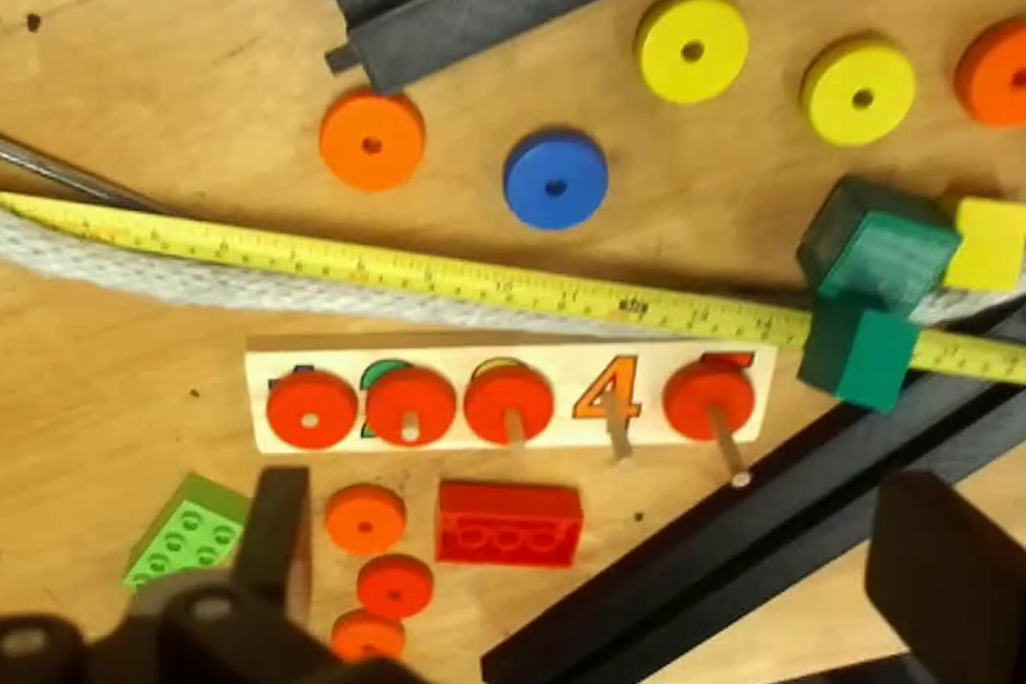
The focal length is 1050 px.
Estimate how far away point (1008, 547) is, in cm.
13.0
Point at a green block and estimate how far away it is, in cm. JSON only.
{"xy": [881, 240], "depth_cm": 37.5}
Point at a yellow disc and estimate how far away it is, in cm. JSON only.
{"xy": [861, 78], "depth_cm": 36.1}
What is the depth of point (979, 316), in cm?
42.0
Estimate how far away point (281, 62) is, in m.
0.365
